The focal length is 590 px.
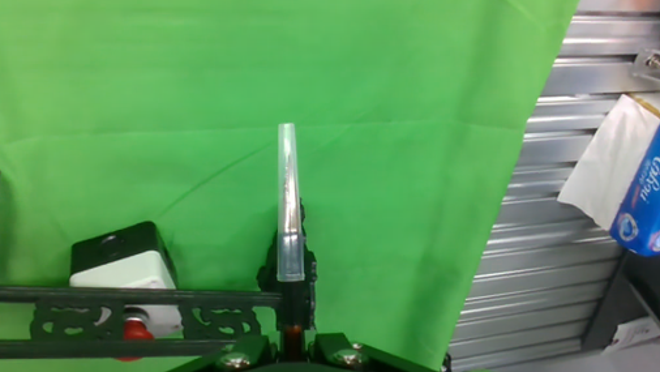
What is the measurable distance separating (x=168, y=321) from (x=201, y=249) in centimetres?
8.2

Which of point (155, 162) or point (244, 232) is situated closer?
point (155, 162)

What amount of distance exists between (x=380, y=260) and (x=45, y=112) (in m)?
0.354

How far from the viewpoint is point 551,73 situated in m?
0.531

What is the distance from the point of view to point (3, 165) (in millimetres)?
418

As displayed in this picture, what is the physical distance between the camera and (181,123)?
44.3 cm

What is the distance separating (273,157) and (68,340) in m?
0.206

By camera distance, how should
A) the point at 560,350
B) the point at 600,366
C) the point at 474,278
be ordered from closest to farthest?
1. the point at 474,278
2. the point at 560,350
3. the point at 600,366

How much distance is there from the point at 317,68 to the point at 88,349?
257 millimetres

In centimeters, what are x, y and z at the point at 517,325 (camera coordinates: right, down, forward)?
(24.3, 18.2, 78.4)

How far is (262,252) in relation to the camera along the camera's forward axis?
55.7 cm

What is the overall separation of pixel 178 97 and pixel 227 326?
178mm

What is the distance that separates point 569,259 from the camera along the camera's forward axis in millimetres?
723

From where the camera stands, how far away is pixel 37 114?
40.3 centimetres

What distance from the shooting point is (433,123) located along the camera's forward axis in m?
0.519

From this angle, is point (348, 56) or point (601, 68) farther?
point (601, 68)

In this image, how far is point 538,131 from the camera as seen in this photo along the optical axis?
0.573m

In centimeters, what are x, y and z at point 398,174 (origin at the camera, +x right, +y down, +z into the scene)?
(6.3, -1.1, 54.7)

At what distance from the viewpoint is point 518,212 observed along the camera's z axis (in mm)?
640

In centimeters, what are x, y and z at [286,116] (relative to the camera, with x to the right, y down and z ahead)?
(-3.5, -5.5, 46.9)

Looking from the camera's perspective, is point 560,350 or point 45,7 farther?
point 560,350

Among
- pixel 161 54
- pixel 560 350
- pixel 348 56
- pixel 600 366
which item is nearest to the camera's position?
pixel 161 54

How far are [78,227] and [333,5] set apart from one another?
268mm
